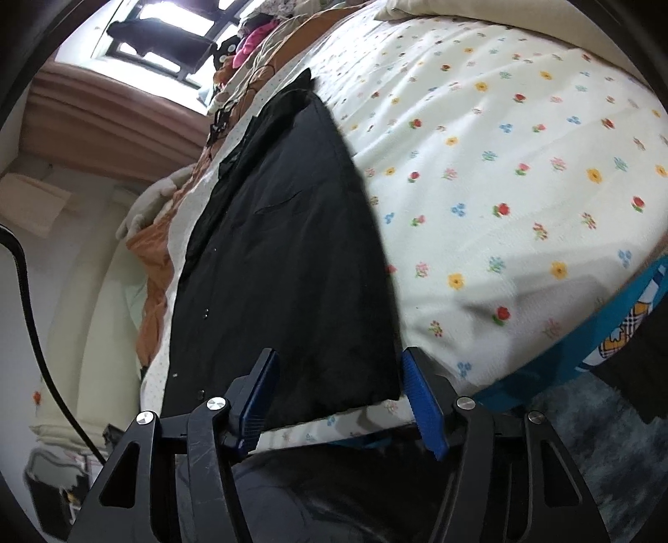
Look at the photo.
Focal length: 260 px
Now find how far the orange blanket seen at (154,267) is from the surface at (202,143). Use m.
0.958
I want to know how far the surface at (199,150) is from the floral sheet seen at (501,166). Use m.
1.896
